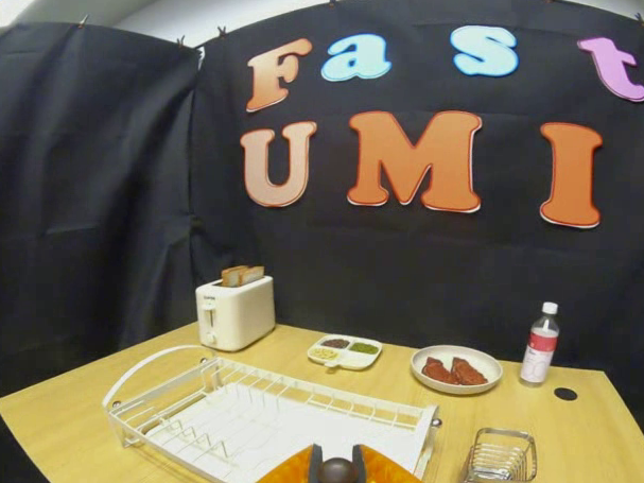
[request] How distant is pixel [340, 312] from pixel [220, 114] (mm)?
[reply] 895
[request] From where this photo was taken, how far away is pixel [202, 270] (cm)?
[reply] 115.5
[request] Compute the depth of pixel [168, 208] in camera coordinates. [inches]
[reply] 43.7
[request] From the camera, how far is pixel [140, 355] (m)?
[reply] 0.651
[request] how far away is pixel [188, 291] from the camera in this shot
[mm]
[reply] 1117
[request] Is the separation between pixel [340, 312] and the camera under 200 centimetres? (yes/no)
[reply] Yes.
